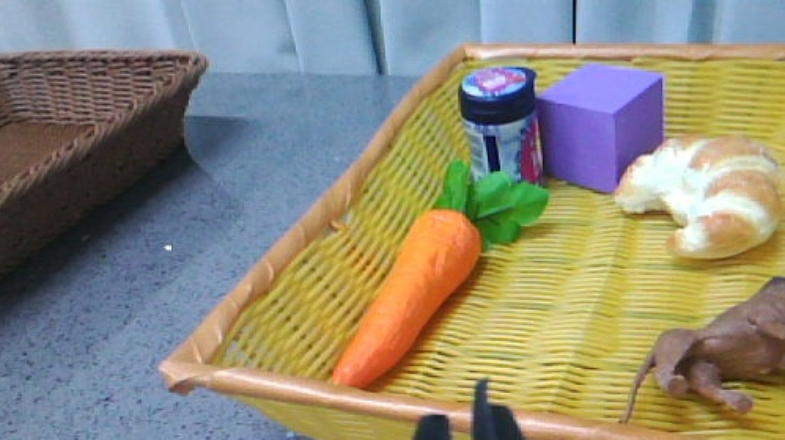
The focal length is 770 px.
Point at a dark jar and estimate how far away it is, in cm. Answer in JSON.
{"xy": [501, 124], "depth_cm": 47.1}
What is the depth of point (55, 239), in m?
0.530
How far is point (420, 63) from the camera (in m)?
0.770
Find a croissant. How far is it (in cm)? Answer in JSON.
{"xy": [708, 192], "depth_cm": 43.5}
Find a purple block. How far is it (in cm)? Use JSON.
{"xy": [600, 124], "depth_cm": 48.5}
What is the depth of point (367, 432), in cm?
29.4
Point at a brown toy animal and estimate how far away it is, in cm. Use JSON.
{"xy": [749, 344], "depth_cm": 33.7}
